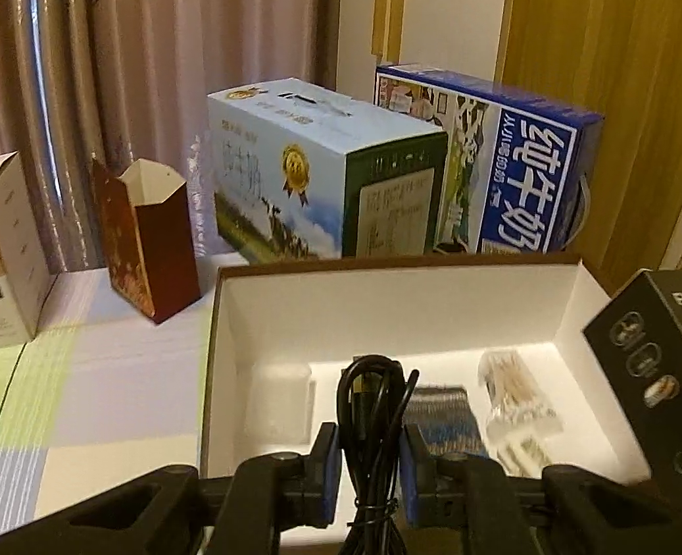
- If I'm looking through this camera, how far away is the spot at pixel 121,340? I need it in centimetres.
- 49.2 cm.
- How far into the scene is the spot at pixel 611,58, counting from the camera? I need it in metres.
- 0.593 m.
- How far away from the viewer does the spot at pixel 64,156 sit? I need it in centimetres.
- 117.4 cm.
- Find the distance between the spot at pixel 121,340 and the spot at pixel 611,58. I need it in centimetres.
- 74.9 cm.
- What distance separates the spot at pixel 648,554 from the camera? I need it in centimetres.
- 5.2 cm.
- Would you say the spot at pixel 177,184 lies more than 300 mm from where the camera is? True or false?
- True.
